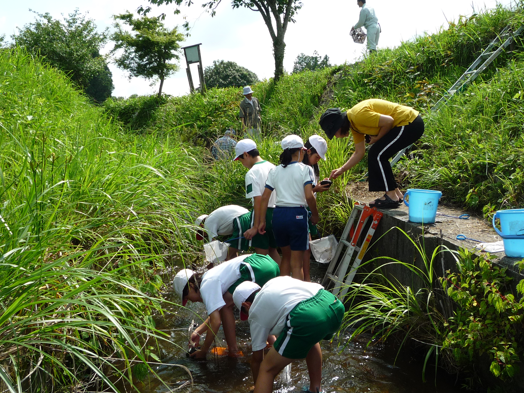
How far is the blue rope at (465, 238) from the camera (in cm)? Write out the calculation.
Edges: (456, 237), (484, 241)
True span ≈ 21.5 cm
Span in the image = √((484 − 456)² + (241 − 237)²) = 28 px
Focal length ≈ 390 px
Depth = focal length × true span ÷ span in the image = 390 × 21.5 ÷ 28 = 299.5 cm
